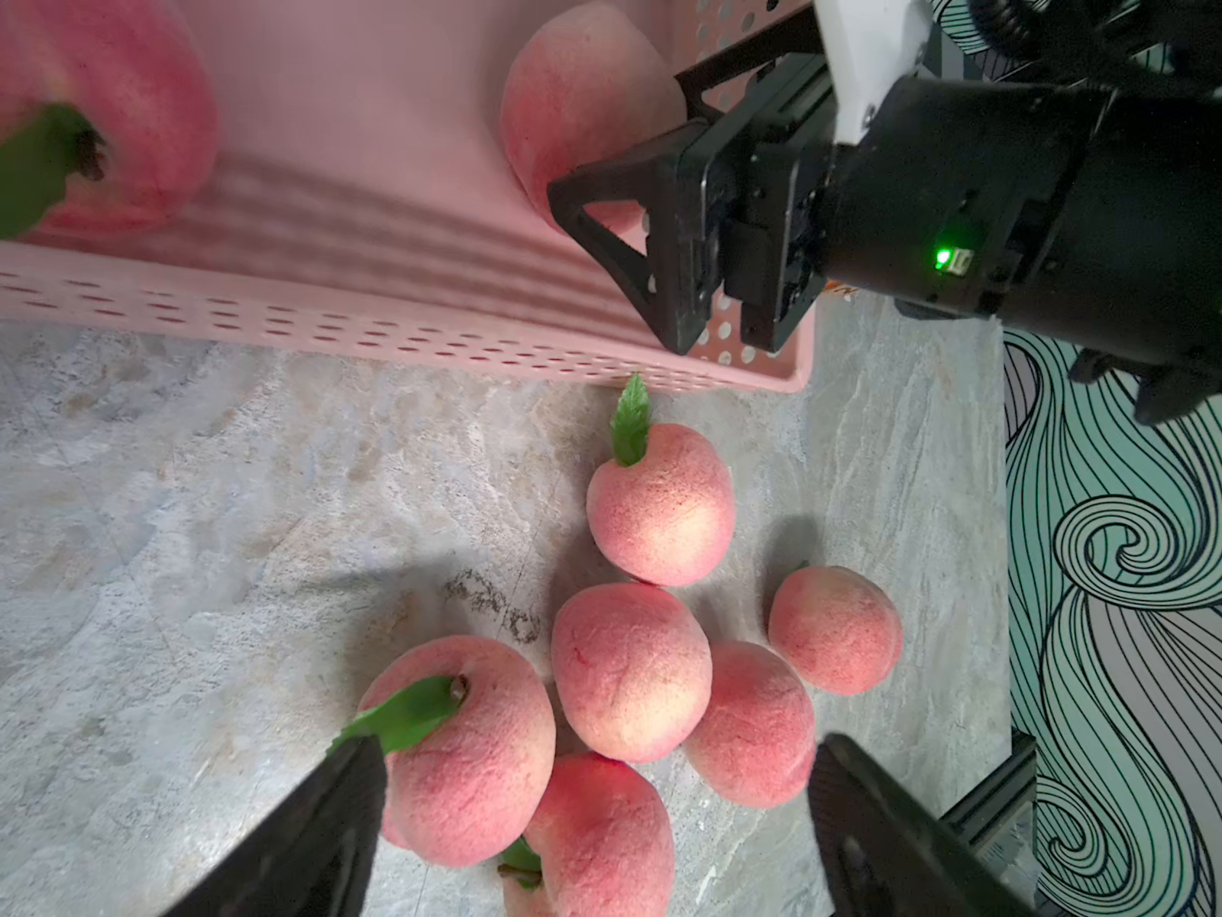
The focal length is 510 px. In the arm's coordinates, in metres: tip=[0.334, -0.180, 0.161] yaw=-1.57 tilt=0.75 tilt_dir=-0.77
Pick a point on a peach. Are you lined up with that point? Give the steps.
Peach: pixel (629, 644)
Spot straight below the gripper: (402, 603)
Error right in the image: about 0.081 m
Error up in the image: about -0.016 m
Image right, in the arm's axes = (cos(yaw), sin(yaw)) = (cos(-1.57), sin(-1.57)) = (0.001, -1.000)
Image up, in the arm's axes = (-sin(yaw), cos(yaw)) = (1.000, 0.001)
Move = error right * image right + error up * image up = 0.081 * (0.001, -1.000) + (-0.016) * (1.000, 0.001) = (-0.016, -0.081) m
Goal = tip + move = (0.334, -0.180) + (-0.016, -0.081) = (0.318, -0.261) m
Distance to move = sqrt((-0.016)^2 + (-0.081)^2) = 0.083 m
Lined up (within 0.02 m)? 0.083 >= 0.02, so no
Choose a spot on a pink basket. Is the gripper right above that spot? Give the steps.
Pink basket: pixel (365, 240)
Spot straight below the gripper: (402, 603)
Error right in the image: about -0.018 m
Error up in the image: about 0.144 m
Image right, in the arm's axes = (cos(yaw), sin(yaw)) = (cos(-1.57), sin(-1.57)) = (0.001, -1.000)
Image up, in the arm's axes = (-sin(yaw), cos(yaw)) = (1.000, 0.001)
Move = error right * image right + error up * image up = -0.018 * (0.001, -1.000) + 0.144 * (1.000, 0.001) = (0.144, 0.018) m
Goal = tip + move = (0.334, -0.180) + (0.144, 0.018) = (0.478, -0.162) m
Distance to move = sqrt(0.144^2 + 0.018^2) = 0.145 m
Lined up (within 0.02 m)? 0.145 >= 0.02, so no
